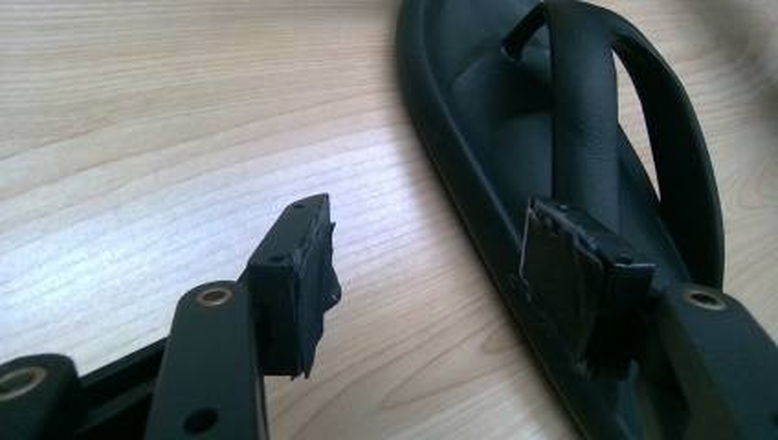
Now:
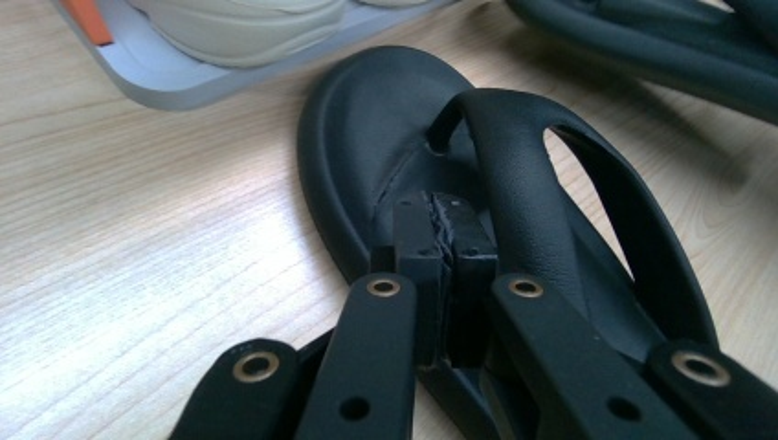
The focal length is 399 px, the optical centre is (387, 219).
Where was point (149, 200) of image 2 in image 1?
[275, 29]
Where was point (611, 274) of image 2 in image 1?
[640, 187]
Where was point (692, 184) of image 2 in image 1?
[731, 167]
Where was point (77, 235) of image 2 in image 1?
[221, 36]
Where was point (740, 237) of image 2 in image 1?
[767, 223]
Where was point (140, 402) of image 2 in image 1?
[246, 162]
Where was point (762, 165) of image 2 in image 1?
out of view
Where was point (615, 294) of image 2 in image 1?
[640, 206]
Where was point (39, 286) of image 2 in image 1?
[189, 61]
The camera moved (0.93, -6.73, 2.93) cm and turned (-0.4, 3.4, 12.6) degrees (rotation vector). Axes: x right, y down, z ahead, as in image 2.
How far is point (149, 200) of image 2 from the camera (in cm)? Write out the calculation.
Match in image 1: (275, 29)
Lens distortion: small
Without the rotation = (275, 29) rotated by (0.4, -3.4, -12.6) degrees = (208, 54)
Shift in y = 54 − 200 = -146 px
Pixels from centre = 54 − 219 = -165 px
Depth = (focal length × move down − pixels from centre × move ahead) ÷ shift = (399 × (-6.73) − (-165) × 2.93) ÷ (-146) = (-2685.27 − (-483.45)) ÷ (-146) = -2201.82 ÷ (-146) = 15.1 cm
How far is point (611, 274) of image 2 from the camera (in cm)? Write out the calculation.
Match in image 1: (640, 187)
Lens distortion: small
Without the rotation = (640, 187) rotated by (0.4, -3.4, -12.6) degrees = (596, 135)
Shift in y = 135 − 274 = -139 px
Pixels from centre = 135 − 219 = -84 px
Depth = (focal length × move down − pixels from centre × move ahead) ÷ shift = (399 × (-6.73) − (-84) × 2.93) ÷ (-139) = (-2685.27 − (-246.12)) ÷ (-139) = -2439.15 ÷ (-139) = 17.5 cm
